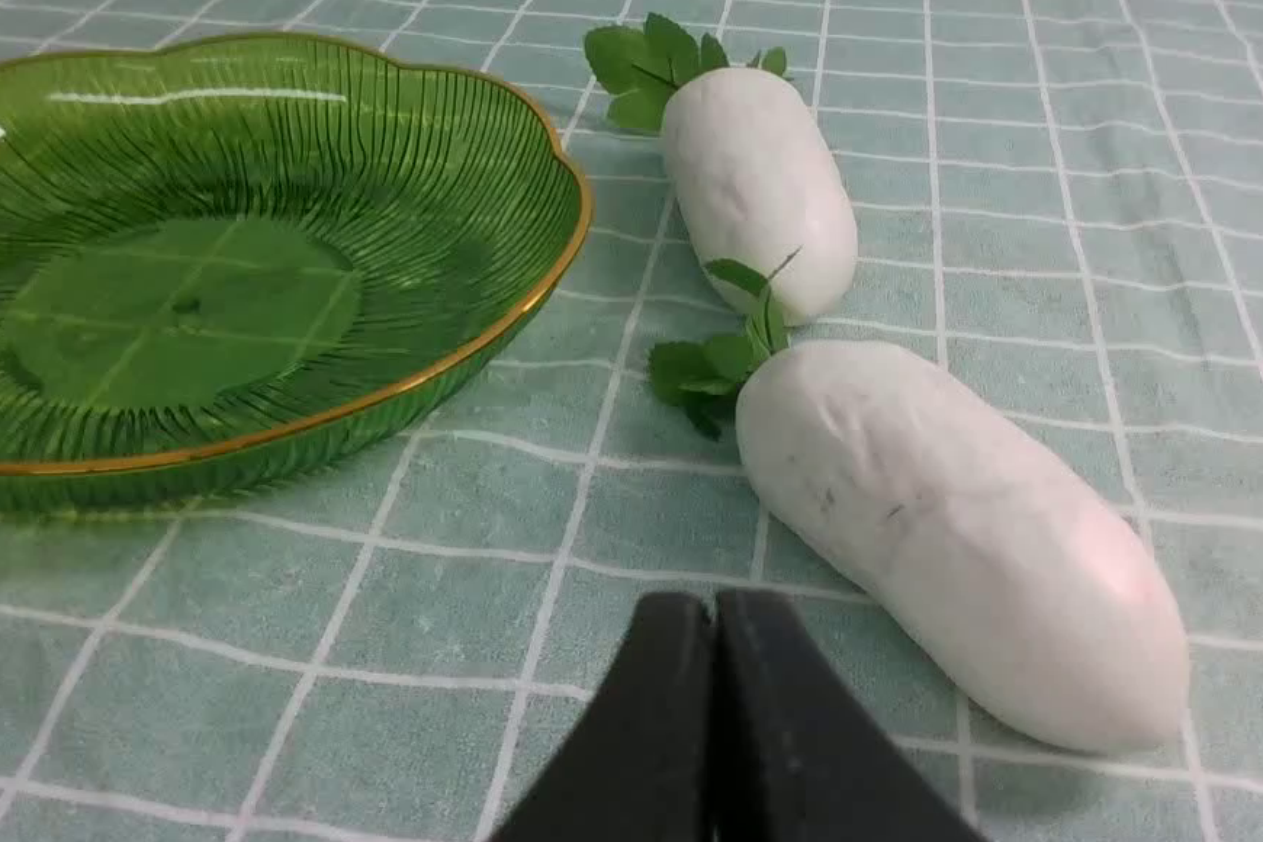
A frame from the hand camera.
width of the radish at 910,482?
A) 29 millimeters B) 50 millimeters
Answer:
B)
